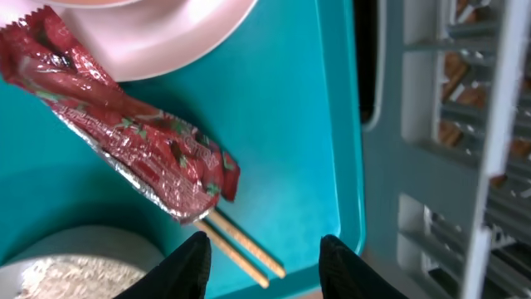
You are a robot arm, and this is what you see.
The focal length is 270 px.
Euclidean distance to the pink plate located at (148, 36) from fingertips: 12.3 cm
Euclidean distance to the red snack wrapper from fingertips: 7.7 cm
